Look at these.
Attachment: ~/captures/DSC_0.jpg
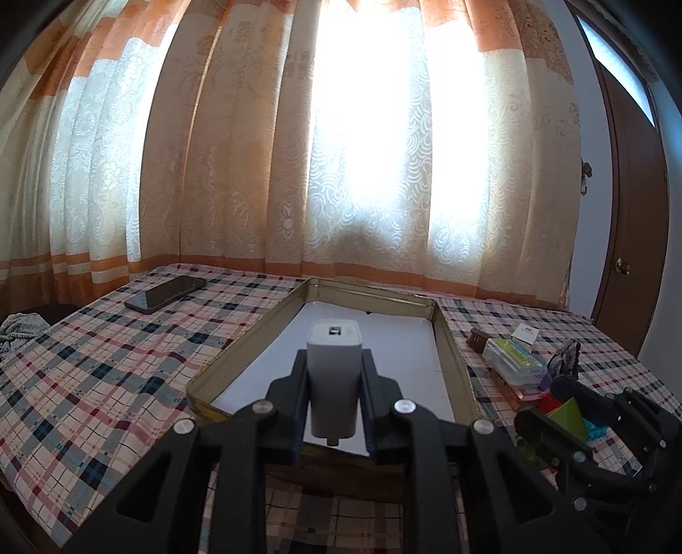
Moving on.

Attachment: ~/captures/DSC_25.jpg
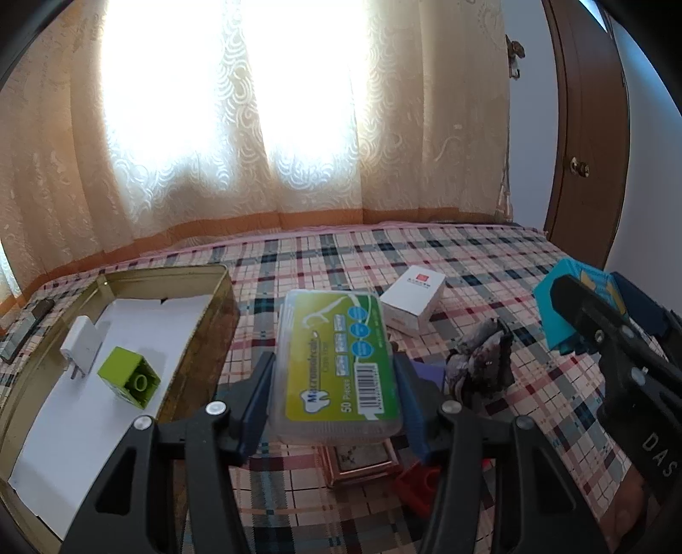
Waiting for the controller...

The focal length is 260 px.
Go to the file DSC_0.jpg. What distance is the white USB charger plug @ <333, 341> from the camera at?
100 millimetres.

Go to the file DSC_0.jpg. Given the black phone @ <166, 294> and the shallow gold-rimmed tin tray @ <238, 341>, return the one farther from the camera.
The black phone.

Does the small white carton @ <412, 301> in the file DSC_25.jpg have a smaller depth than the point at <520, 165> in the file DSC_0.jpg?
Yep.

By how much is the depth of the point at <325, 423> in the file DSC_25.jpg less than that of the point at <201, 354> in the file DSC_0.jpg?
171 millimetres.

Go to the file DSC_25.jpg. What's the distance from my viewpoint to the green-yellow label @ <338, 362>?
105 millimetres.

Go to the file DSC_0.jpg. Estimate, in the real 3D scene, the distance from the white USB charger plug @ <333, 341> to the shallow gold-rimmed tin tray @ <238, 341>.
142 millimetres.

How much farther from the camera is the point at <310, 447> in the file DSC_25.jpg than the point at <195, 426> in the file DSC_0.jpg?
76 millimetres.

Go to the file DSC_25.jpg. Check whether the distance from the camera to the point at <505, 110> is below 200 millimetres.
Nope.

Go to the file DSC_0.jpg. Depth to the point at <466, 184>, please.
476 millimetres.

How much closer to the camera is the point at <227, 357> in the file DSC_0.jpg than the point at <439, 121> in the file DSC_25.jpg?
148 millimetres.

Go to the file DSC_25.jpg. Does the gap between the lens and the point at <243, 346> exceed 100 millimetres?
Yep.

